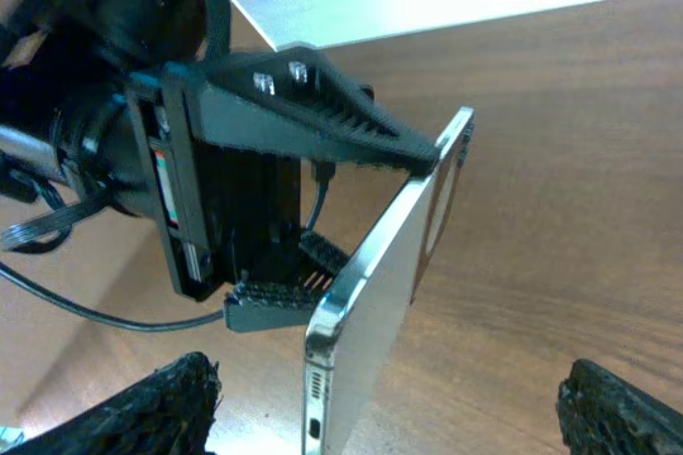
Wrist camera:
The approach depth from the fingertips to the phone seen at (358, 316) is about 0.008 meters.
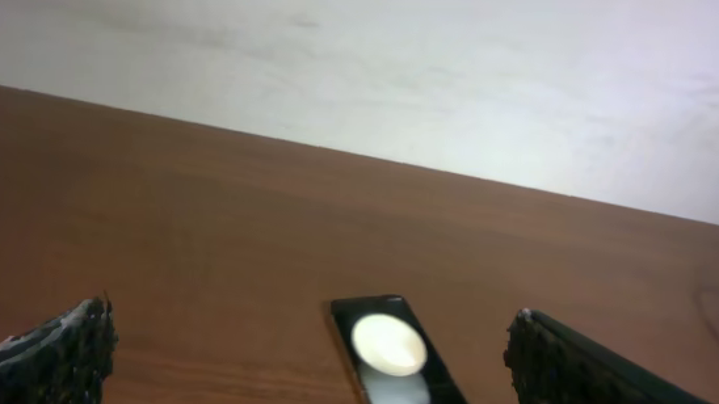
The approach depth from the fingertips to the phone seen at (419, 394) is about 0.127 meters.
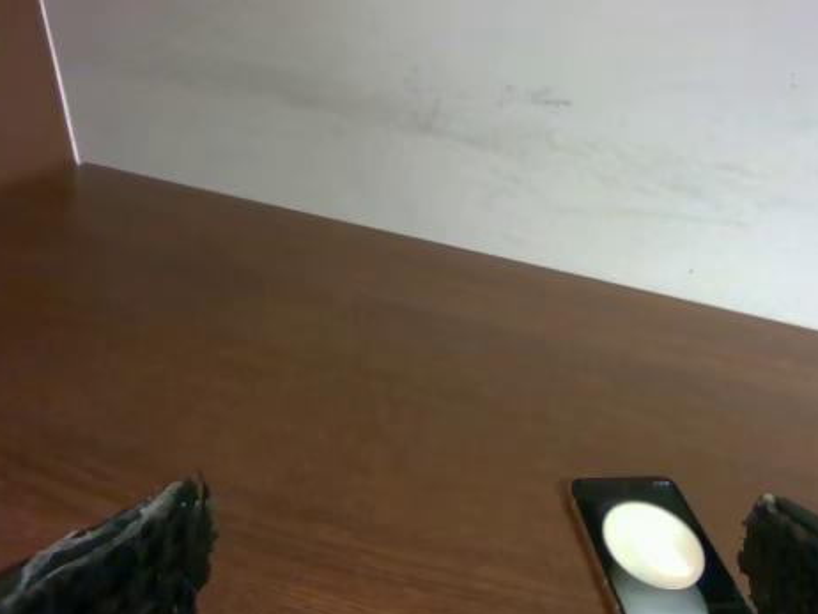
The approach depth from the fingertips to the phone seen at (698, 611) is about 0.123 meters.
